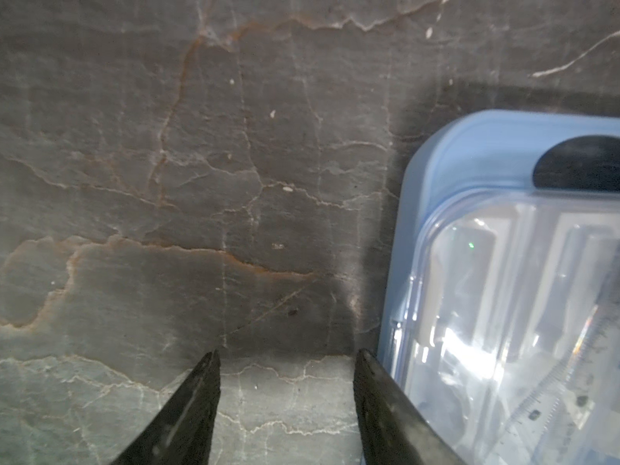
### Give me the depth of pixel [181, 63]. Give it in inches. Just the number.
2.8

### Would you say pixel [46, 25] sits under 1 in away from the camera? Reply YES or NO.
NO

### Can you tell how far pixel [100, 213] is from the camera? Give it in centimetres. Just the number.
7.9

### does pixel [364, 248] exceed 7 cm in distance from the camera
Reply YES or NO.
YES

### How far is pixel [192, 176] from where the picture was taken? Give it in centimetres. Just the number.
8.0

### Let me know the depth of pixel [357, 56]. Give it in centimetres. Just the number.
7.9

